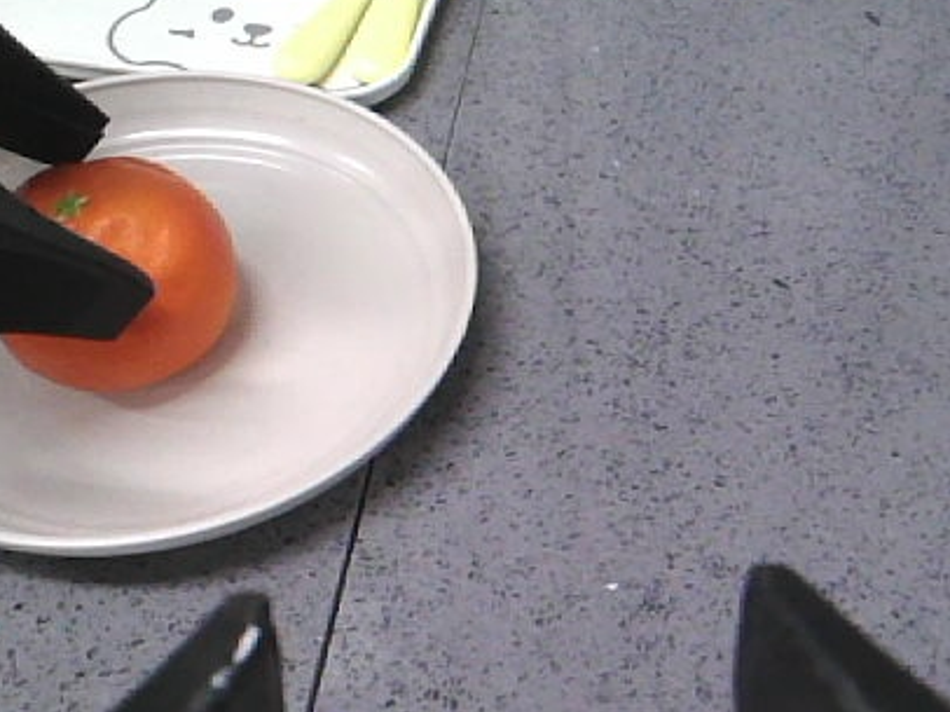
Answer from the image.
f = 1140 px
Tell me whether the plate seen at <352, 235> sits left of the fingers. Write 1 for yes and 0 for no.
1

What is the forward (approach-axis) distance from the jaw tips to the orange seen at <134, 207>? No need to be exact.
Roughly 227 mm.

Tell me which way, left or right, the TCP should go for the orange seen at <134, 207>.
Left.

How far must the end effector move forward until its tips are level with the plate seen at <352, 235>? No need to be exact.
Roughly 285 mm.

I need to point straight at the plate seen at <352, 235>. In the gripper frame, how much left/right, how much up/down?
Left by 52 mm; down by 30 mm.

